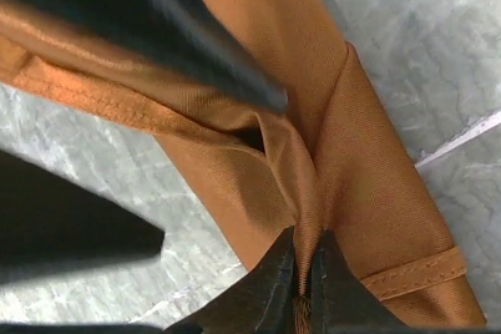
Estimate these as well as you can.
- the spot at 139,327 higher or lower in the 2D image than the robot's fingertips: lower
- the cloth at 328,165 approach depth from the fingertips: 23 mm
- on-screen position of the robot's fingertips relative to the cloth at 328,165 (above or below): below
